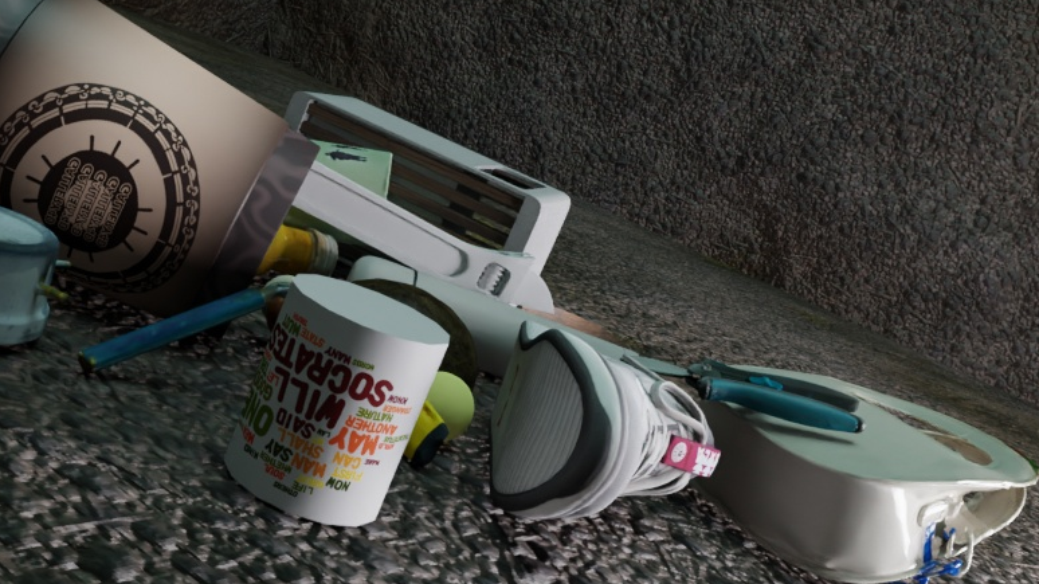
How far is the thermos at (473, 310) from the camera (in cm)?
90.8
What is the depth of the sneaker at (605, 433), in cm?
67.3
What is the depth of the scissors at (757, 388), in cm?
76.8
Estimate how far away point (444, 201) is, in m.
0.992
